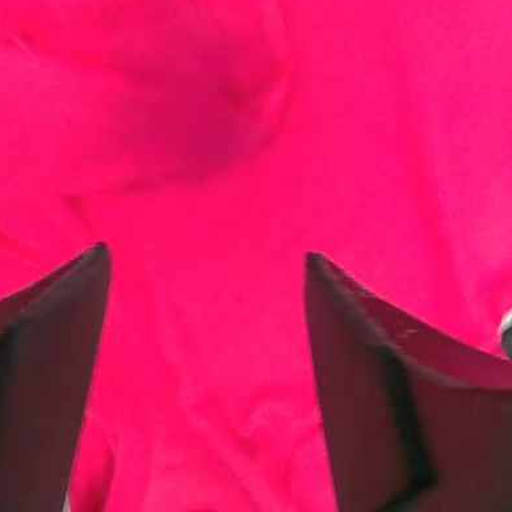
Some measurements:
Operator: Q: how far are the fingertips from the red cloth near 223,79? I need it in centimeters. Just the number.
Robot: 10.7
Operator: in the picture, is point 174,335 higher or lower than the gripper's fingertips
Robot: lower
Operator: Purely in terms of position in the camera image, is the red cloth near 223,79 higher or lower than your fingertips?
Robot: higher
